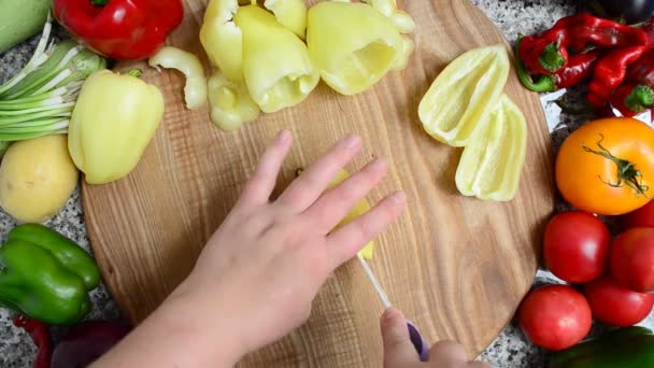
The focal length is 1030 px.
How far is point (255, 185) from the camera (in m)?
0.784
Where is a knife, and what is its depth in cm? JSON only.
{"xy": [387, 305], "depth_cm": 81.0}
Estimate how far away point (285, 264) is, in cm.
76.4
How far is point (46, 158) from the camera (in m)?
0.804
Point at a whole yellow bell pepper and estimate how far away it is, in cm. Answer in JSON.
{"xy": [113, 124], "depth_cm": 79.1}
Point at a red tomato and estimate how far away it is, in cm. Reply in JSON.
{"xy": [555, 316], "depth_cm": 81.8}
